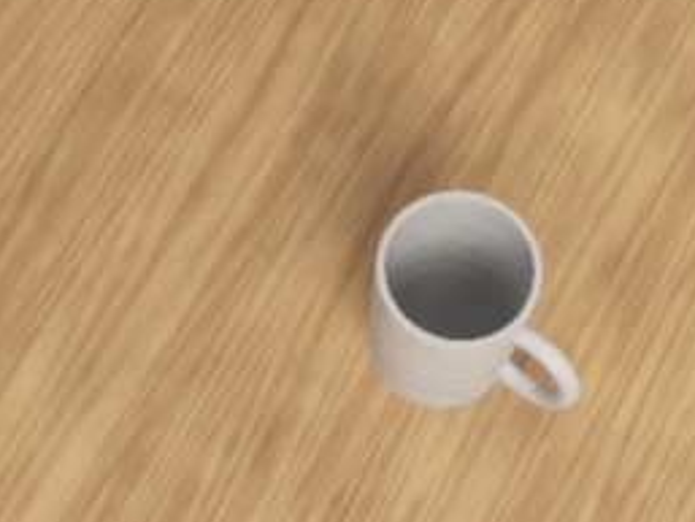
- additional distance the mug at (461,293) beyond the surface at (434,355): 0.10 m
- estimated depth of the surface at (420,290): 0.76 m
- the surface at (480,279) distance from lens: 0.75 m
- the surface at (452,382) depth estimate: 0.70 m
- the surface at (550,398) distance from viewpoint: 0.70 m
